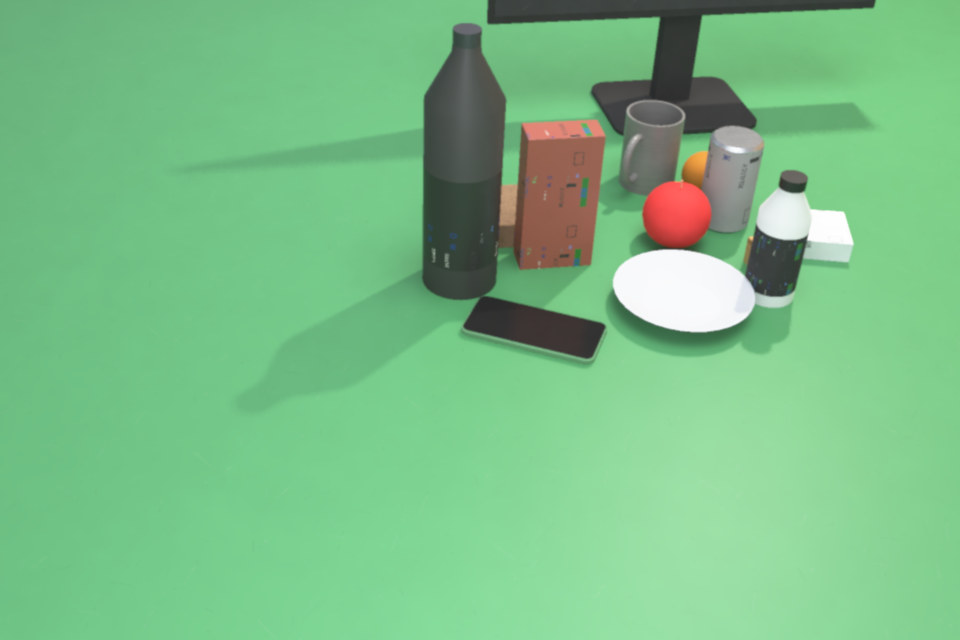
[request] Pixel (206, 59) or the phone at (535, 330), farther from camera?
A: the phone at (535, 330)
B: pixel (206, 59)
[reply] B
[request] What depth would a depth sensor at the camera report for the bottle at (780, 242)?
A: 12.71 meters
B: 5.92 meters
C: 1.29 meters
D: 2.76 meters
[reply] C
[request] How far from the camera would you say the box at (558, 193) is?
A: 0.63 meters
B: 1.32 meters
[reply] B
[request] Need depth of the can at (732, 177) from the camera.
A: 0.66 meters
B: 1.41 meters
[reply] B
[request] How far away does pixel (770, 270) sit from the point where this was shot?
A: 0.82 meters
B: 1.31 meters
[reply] B
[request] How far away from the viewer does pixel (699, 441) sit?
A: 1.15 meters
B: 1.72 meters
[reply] A
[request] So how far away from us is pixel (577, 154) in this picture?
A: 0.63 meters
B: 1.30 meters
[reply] B
